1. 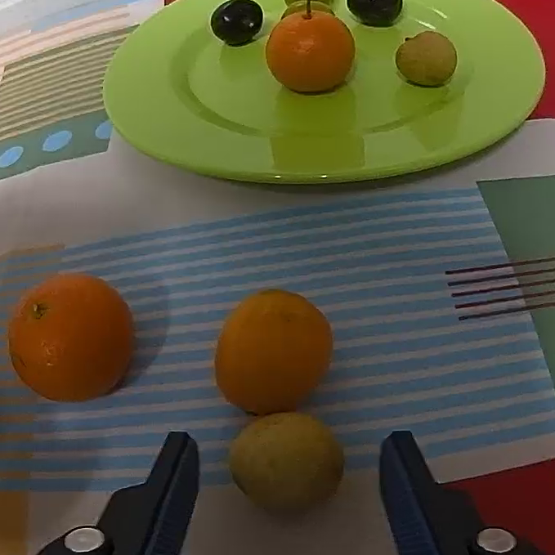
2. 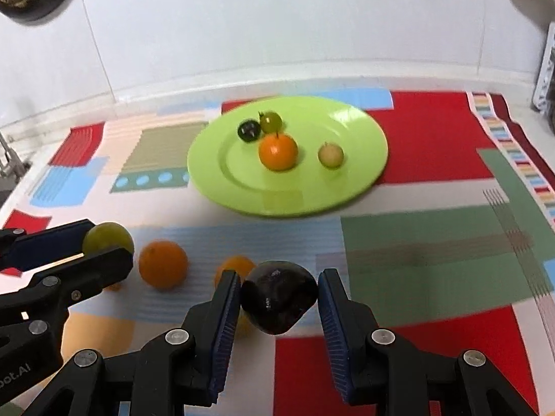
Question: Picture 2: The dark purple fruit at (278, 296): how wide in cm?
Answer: 2.8 cm.

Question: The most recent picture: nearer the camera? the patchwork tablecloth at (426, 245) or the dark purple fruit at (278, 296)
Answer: The dark purple fruit.

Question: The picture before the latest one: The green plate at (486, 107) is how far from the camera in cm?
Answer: 18.3 cm.

